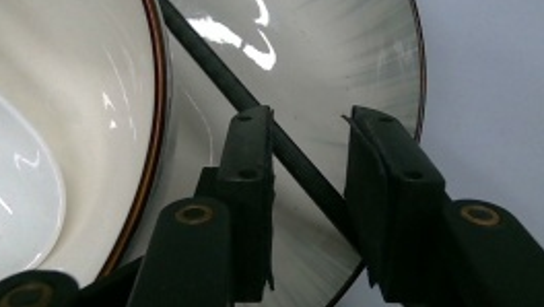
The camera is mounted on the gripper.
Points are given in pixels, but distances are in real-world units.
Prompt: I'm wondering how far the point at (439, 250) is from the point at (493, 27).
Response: About 0.114 m apart.

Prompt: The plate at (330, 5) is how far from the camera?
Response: Looks like 0.135 m.

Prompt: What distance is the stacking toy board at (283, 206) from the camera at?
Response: This photo doesn't show any stacking toy board.

